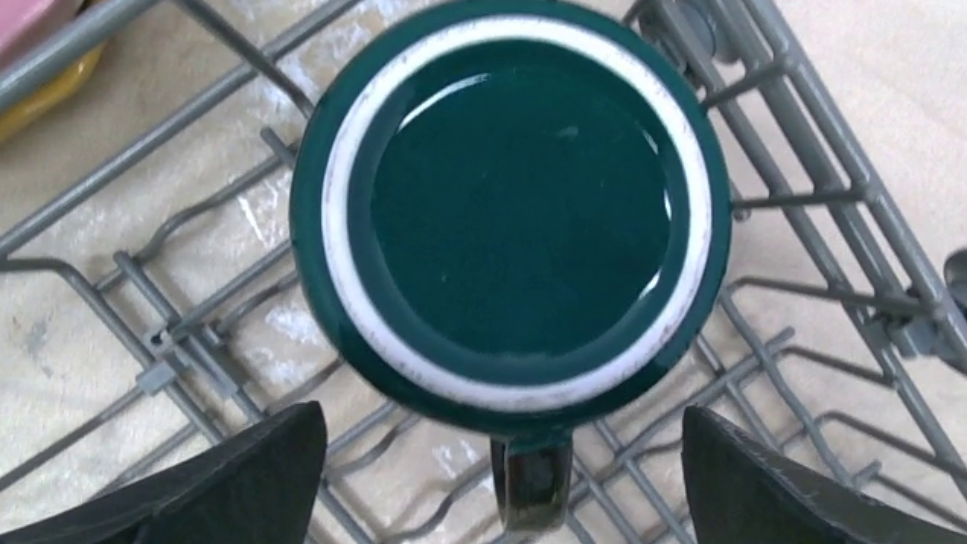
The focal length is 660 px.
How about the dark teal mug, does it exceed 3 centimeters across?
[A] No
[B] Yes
B

